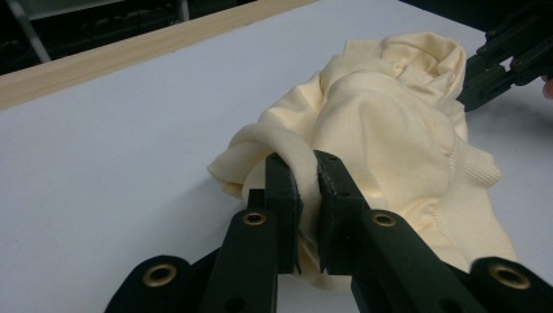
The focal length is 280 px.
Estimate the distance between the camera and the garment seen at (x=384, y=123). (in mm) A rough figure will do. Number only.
128
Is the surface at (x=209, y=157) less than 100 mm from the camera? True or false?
false
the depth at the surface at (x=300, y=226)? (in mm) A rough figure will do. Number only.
89
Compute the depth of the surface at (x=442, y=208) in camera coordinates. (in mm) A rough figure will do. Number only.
159
